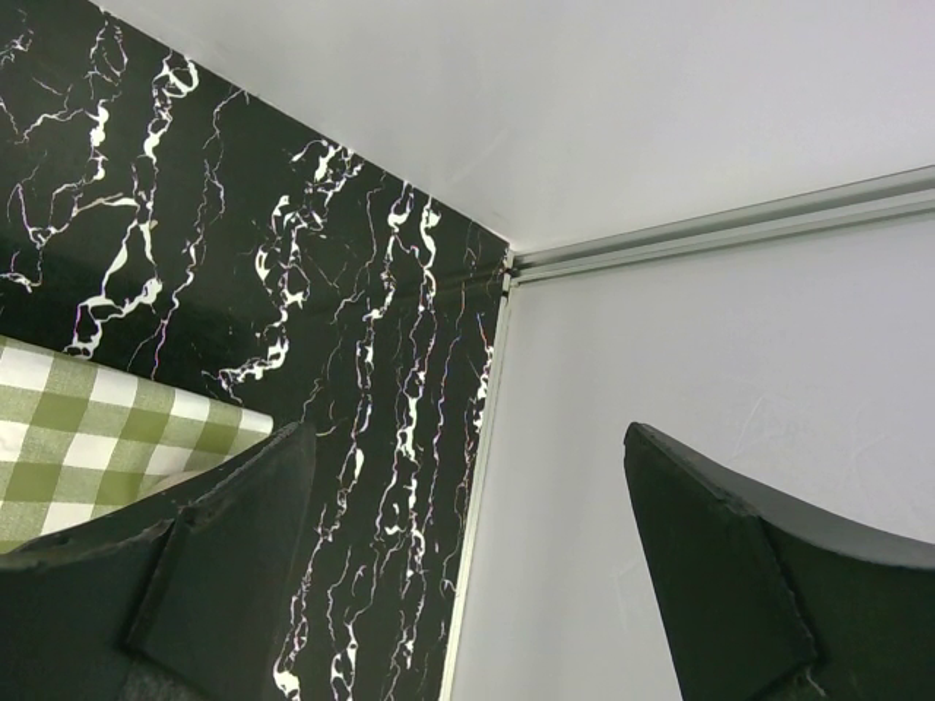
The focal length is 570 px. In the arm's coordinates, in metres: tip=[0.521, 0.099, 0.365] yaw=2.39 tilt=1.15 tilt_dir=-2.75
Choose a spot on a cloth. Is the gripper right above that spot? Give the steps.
Cloth: at (92, 434)
Where the gripper would land: (140, 424)
Offset right in the image ≈ -0.027 m
Offset up in the image ≈ -0.006 m
Image right, in the arm's axes = (cos(yaw), sin(yaw)) = (cos(2.39), sin(2.39)) = (-0.731, 0.683)
Image up, in the arm's axes = (-sin(yaw), cos(yaw)) = (-0.683, -0.731)
Move = offset right × image right + offset up × image up = -0.027 × (-0.731, 0.683) + (-0.006) × (-0.683, -0.731) = (0.024, -0.014) m
Target = tip + move = (0.521, 0.099) + (0.024, -0.014) = (0.545, 0.085) m
Distance to move = √(0.024² + (-0.014)²) = 0.028 m
Lined up (within 0.02 m)? 0.028 ≥ 0.02, so no
